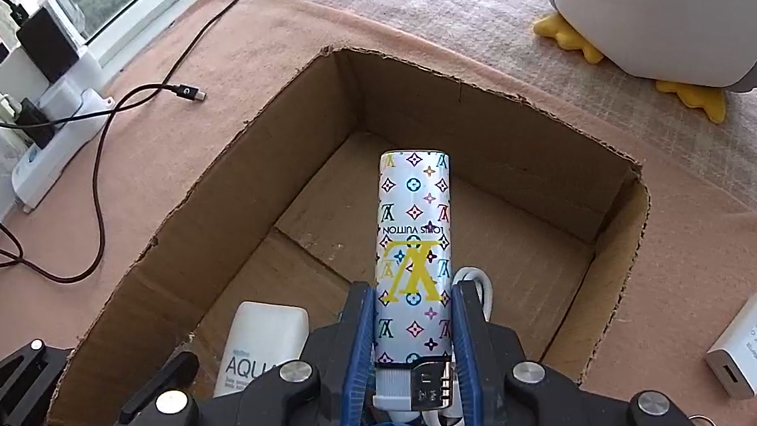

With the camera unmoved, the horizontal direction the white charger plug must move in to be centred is left.
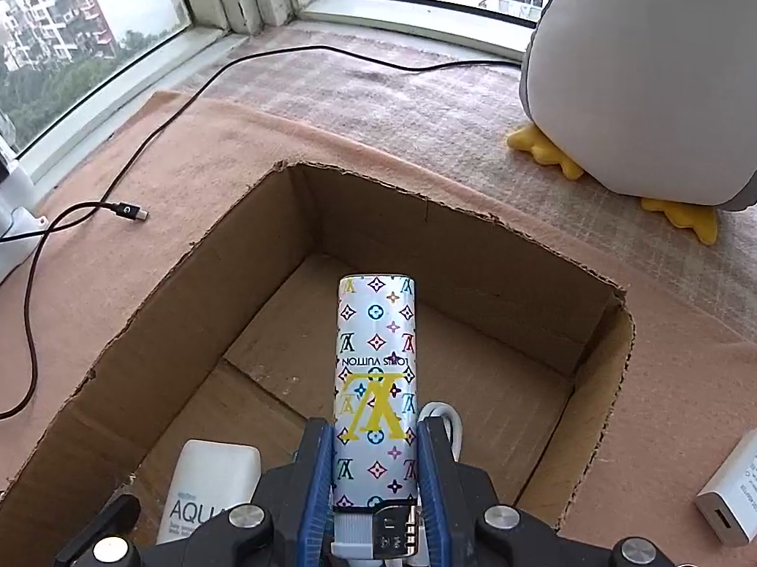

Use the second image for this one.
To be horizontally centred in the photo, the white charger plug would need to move left.
